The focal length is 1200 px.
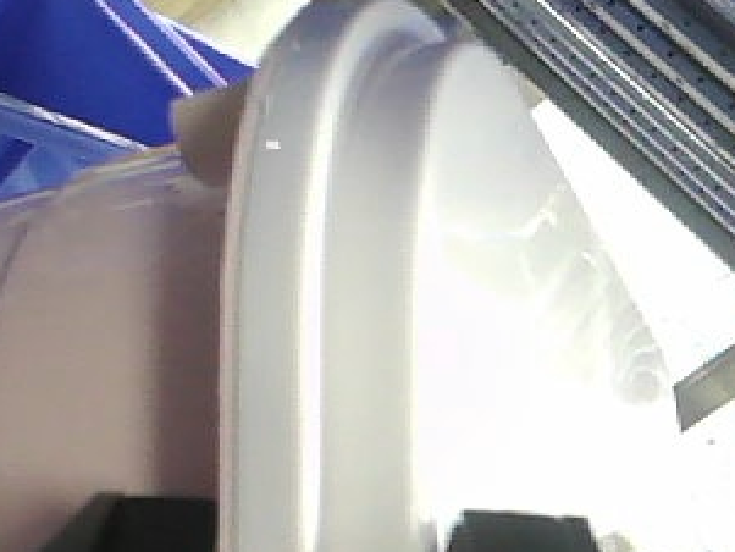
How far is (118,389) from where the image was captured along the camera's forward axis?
5.01 inches

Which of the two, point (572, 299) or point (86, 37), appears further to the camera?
point (86, 37)

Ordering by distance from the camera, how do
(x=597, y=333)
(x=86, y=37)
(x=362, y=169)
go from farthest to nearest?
(x=86, y=37), (x=597, y=333), (x=362, y=169)

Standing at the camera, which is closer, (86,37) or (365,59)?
(365,59)

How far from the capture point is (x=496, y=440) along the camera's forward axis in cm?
11.7

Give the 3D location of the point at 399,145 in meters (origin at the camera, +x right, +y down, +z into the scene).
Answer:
(0.003, -0.012, 0.109)

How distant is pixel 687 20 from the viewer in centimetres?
83.0

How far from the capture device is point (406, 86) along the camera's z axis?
4.52 inches

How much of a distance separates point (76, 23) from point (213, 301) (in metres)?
0.864

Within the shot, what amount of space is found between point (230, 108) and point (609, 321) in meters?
0.059

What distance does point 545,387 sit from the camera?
132 mm

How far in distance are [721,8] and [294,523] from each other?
73.6 centimetres

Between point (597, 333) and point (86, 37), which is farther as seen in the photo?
point (86, 37)

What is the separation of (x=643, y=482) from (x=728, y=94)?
0.762m

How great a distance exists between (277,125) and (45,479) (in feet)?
0.159

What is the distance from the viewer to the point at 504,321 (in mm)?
123

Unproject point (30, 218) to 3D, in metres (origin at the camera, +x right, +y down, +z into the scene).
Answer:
(-0.041, -0.007, 0.145)

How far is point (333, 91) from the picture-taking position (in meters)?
0.111

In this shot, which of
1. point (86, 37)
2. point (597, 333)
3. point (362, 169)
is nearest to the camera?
point (362, 169)

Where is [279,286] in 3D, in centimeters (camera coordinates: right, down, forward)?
(-0.7, 0.1, 10.0)

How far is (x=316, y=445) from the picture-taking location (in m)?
0.098

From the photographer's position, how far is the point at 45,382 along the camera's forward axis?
13.0 centimetres

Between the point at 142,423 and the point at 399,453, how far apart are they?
0.038m
